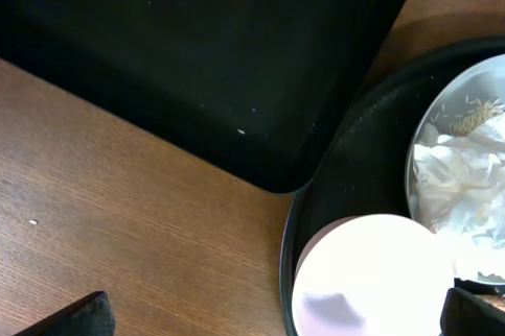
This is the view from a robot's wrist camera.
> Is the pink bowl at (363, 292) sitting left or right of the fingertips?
right
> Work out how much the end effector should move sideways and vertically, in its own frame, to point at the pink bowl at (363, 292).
Right by 2.6 inches, down by 4.7 inches
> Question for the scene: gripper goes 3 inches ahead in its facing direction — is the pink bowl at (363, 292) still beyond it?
Yes
